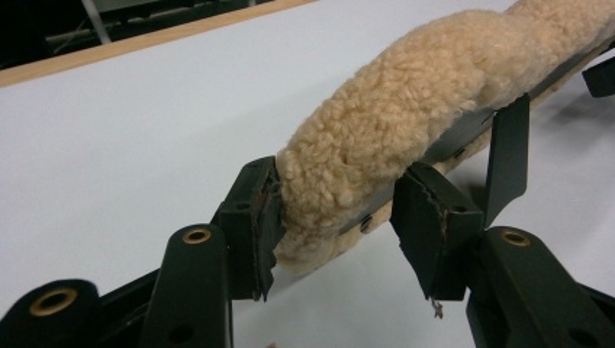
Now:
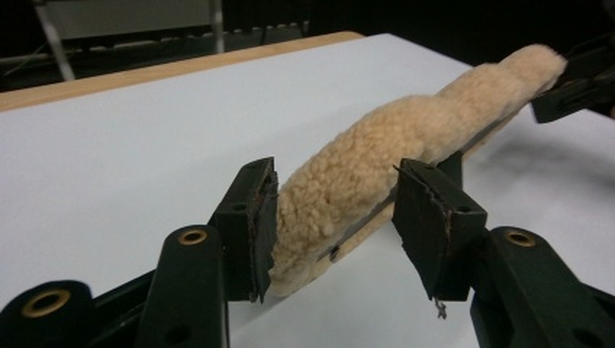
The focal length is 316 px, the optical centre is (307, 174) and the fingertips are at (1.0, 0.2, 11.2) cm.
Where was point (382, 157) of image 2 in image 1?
[421, 94]
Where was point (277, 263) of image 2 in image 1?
[284, 240]
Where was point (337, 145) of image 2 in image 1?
[357, 82]
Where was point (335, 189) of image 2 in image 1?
[354, 142]
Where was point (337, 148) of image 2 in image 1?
[357, 86]
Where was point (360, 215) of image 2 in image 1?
[389, 177]
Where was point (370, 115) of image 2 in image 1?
[406, 37]
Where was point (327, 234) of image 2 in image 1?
[344, 204]
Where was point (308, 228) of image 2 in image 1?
[319, 196]
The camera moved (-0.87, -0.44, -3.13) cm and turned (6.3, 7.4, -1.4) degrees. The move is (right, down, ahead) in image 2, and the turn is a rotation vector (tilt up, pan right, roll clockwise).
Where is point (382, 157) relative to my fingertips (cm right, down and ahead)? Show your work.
Same point in image 1: (421, 94)
Lens distortion: small
Corrected for the turn = (421, 94) rotated by (-6.3, -7.4, 1.4) degrees = (376, 135)
Parallax in y = 135 - 157 = -22 px
Pixels from centre = 135 - 174 = -39 px
Depth = (focal length · move down - pixels from centre · move ahead) / parallax = (316 · (-0.44) - (-39) · (-3.13)) / (-22) = (-139.04 - 122.07) / (-22) = -261.11 / (-22) = 11.9 cm
Right of the camera = (x - centre x) · depth / focal length = (382 - 307) · 11.9 / 316 = 2.8 cm
Down from the camera = (y - centre y) · depth / focal length = (157 - 174) · 11.9 / 316 = -0.6 cm
From the fingertips = (right, down, depth) - fingertips = (2.8, -0.6, 11.9) - (1.0, 0.2, 11.2) = (1.8, -0.8, 0.7) cm
Is that point where the fingertips would close? maybe
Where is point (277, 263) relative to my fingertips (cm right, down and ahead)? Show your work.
Same point in image 1: (284, 240)
Lens distortion: small
Corrected for the turn = (284, 240) rotated by (-6.3, -7.4, 1.4) degrees = (239, 278)
Parallax in x = 239 - 277 = -38 px
Pixels from centre = 239 - 307 = -68 px
Depth = (focal length · move right - pixels from centre · move ahead) / parallax = (316 · (-0.87) - (-68) · (-3.13)) / (-38) = (-274.92 - 212.84) / (-38) = -487.76 / (-38) = 12.8 cm
Right of the camera = (x - centre x) · depth / focal length = (277 - 307) · 12.8 / 316 = -1.2 cm
Down from the camera = (y - centre y) · depth / focal length = (263 - 174) · 12.8 / 316 = 3.6 cm
From the fingertips = (right, down, depth) - fingertips = (-1.2, 3.6, 12.8) - (1.0, 0.2, 11.2) = (-2.2, 3.4, 1.6) cm
Is that point where the fingertips would close? no
